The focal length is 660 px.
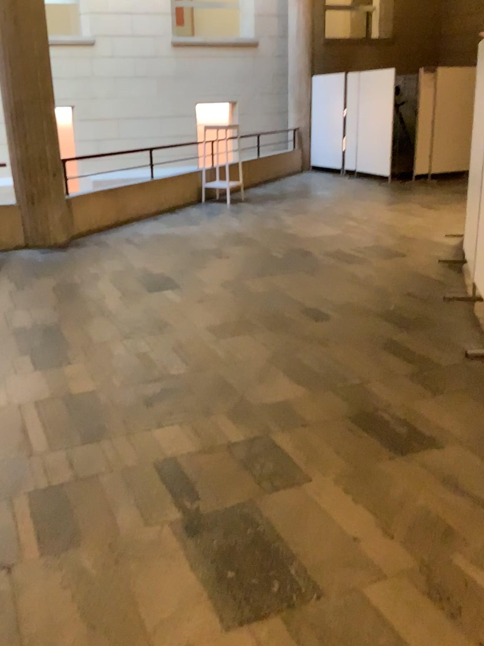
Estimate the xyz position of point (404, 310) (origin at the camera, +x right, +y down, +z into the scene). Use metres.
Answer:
(1.21, -0.09, 4.95)

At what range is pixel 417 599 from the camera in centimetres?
213

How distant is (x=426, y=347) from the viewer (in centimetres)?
423

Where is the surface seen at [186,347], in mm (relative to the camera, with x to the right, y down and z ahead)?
(-357, 160, 4292)

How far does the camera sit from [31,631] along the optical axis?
2039 mm

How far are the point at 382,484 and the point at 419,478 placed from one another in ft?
0.56

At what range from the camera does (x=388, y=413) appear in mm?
3396

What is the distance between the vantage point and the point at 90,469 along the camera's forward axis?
2.92 metres

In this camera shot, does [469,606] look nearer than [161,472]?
Yes

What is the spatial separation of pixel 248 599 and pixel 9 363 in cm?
255

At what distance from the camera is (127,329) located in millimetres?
4600

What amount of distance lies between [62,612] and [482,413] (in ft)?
7.28

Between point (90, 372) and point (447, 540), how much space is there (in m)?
2.33

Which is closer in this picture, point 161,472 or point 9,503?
point 9,503

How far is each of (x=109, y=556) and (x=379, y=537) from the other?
971mm

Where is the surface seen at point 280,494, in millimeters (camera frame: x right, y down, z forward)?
(154, 692, 2703)

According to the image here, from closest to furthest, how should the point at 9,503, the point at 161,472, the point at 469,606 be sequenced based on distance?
the point at 469,606 → the point at 9,503 → the point at 161,472

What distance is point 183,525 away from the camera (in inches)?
98.7

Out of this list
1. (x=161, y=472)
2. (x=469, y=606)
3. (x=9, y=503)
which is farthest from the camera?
(x=161, y=472)

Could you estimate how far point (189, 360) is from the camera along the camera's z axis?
4107 millimetres

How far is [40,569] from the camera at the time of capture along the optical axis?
2.30 meters

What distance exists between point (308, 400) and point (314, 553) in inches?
50.1
